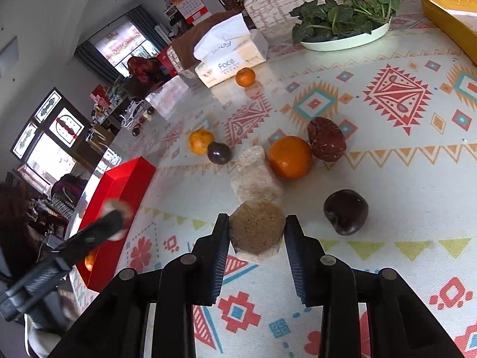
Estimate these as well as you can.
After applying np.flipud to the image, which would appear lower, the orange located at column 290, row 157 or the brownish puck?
the orange
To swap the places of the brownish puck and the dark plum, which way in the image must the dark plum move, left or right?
left
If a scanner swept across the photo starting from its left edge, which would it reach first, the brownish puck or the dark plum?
the brownish puck
